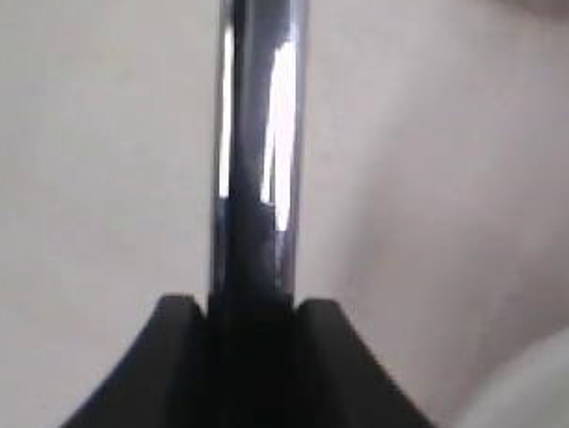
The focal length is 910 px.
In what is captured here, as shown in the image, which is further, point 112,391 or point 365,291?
point 365,291

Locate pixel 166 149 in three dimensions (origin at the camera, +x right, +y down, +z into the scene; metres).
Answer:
(-0.033, -0.018, 0.253)

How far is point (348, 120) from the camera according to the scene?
24.9 centimetres

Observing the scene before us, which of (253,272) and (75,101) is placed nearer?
(253,272)

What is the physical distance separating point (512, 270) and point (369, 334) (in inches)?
1.58

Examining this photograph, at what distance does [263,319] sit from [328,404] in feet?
0.06

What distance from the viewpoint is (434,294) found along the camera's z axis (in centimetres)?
24.5

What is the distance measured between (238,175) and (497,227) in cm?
15.0

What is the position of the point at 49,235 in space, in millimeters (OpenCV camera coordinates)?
(-66, 6, 257)

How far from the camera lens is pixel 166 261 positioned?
0.25 meters

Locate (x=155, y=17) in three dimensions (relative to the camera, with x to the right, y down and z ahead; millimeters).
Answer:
(-37, -56, 255)

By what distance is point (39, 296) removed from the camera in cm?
25.6

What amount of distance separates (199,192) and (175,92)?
29 mm

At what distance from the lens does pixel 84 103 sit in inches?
10.09

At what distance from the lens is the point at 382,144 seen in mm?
247

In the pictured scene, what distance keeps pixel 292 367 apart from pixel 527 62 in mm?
159

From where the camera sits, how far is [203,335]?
0.11 m

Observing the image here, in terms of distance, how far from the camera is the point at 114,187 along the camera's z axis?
0.836ft

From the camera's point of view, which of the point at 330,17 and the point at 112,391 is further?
the point at 330,17

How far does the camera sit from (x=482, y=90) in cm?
24.4

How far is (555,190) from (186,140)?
9.8 centimetres
